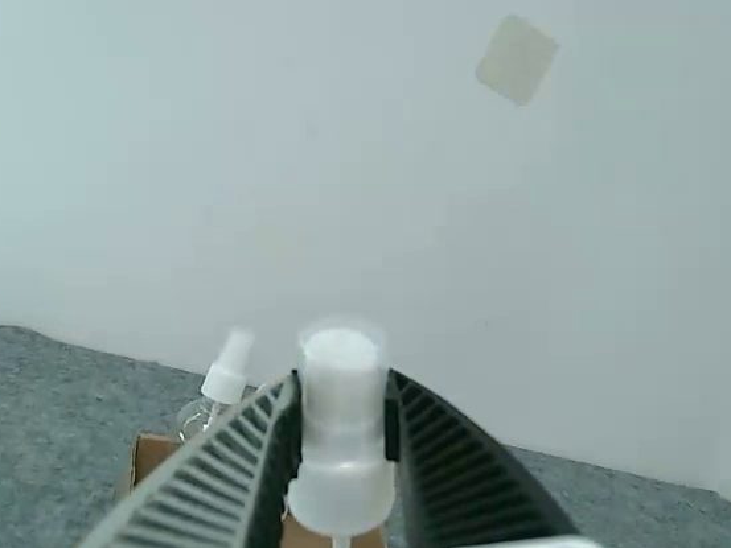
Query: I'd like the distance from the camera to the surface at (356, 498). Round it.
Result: 13 centimeters
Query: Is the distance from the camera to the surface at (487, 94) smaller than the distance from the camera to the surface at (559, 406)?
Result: yes
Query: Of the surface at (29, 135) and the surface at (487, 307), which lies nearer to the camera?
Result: the surface at (29, 135)
